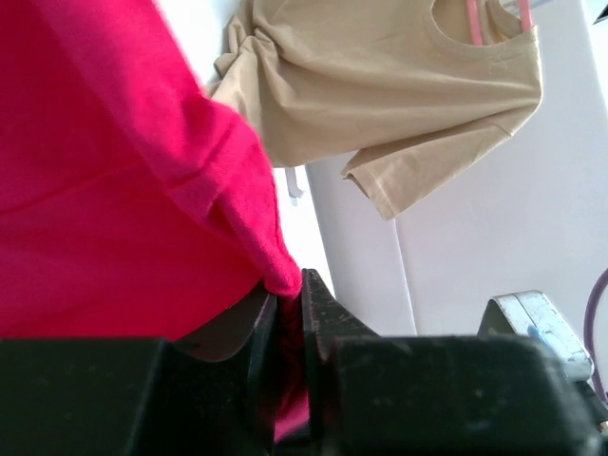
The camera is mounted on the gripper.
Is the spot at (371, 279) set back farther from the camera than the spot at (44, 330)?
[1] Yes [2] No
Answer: 1
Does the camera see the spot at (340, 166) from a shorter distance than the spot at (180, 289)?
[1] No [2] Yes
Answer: 1
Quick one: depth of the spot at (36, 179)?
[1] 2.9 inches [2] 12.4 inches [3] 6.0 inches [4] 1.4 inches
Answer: 3
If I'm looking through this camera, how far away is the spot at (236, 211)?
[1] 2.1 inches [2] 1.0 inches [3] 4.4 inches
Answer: 3
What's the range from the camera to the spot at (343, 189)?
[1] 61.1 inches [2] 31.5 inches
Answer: 2
